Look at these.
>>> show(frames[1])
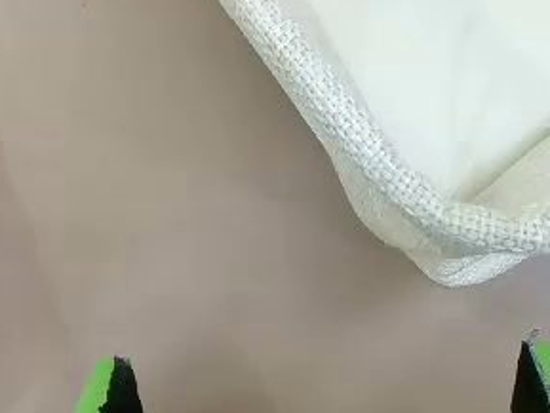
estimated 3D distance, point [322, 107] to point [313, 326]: 15cm.
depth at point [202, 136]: 26cm.
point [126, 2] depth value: 27cm.
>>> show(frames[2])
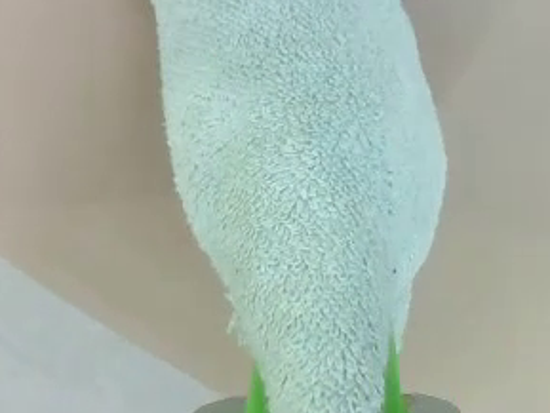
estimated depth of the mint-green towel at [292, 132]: 14cm.
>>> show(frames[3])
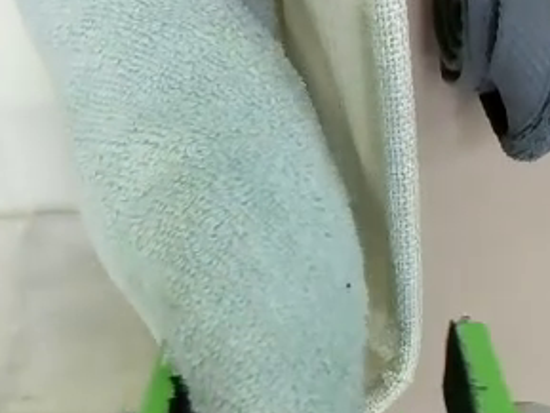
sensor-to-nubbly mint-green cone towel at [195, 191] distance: 14cm.
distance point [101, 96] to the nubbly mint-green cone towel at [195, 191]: 4cm.
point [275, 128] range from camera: 14cm.
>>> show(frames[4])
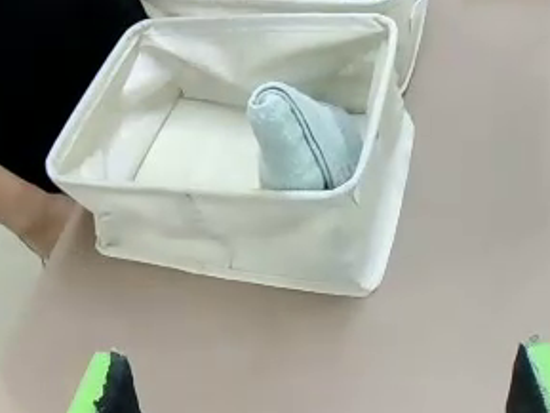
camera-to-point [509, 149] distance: 65cm.
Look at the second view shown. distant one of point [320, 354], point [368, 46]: Point [368, 46].
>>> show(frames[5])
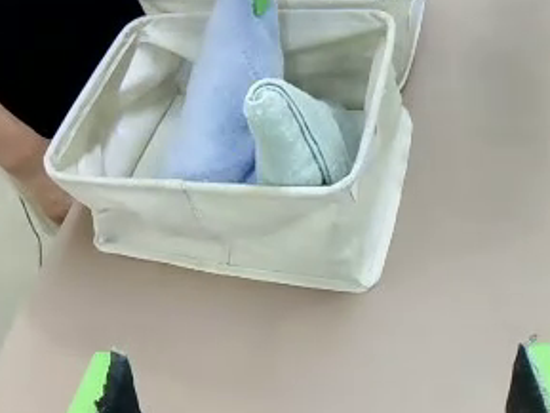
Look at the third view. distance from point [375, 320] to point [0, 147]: 18cm.
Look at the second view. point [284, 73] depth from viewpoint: 14cm.
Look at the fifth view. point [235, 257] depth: 60cm.
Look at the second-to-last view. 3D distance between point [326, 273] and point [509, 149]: 23cm.
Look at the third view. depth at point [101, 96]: 15cm.
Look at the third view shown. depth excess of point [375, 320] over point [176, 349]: 6cm.
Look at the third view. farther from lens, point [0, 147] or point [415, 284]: Point [0, 147].
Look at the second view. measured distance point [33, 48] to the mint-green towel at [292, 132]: 20cm.
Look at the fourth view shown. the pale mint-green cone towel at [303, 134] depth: 50cm.
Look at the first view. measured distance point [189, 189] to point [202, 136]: 2cm.
